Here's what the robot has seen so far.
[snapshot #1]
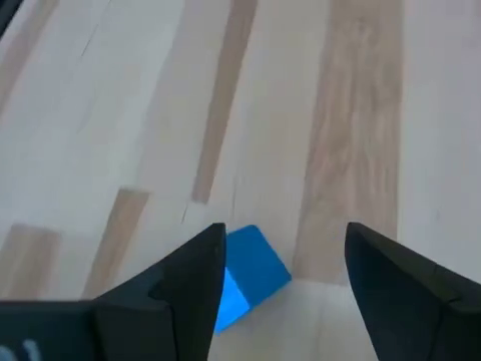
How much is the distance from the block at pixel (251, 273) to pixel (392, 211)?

75 millimetres.

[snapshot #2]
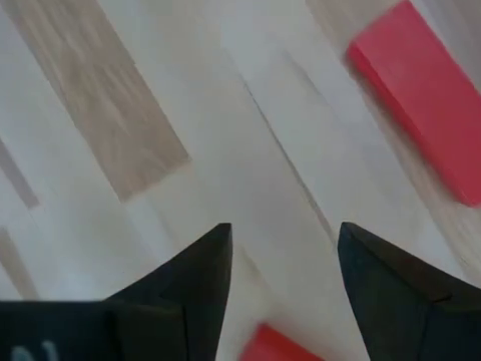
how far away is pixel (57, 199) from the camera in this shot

189 millimetres.

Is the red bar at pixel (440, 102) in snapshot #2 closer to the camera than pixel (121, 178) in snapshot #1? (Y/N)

Y.

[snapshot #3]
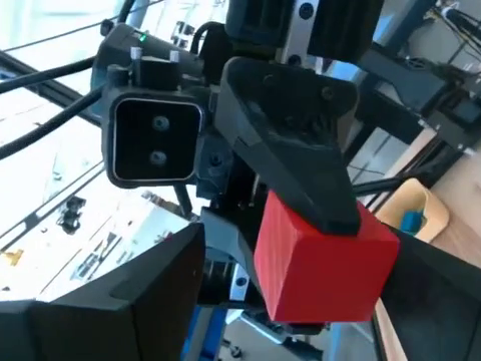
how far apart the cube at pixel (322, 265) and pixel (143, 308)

45 millimetres.

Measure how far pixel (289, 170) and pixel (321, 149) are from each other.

14 millimetres.

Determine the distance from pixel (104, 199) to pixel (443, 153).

4755 millimetres.

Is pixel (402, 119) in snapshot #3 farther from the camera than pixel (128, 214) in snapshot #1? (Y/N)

Y.

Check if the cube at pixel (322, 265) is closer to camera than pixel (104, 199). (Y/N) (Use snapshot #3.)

Y.

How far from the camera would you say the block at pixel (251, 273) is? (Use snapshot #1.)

131 millimetres.

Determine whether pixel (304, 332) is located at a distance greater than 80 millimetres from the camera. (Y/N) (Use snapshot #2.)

Y.

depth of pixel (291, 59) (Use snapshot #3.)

146 millimetres.

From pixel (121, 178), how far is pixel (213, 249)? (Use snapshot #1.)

95 millimetres.

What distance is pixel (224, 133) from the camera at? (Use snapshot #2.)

166 millimetres.

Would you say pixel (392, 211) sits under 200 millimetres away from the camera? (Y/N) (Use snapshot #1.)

Y.

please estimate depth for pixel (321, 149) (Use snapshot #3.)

98 millimetres.

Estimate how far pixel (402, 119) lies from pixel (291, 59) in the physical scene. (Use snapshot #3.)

953 millimetres.

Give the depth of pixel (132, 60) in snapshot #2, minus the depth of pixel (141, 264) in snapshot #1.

25 millimetres.

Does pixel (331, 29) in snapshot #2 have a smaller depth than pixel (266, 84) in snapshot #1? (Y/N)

Y.

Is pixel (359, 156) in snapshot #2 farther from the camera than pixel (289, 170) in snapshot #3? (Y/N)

Y.

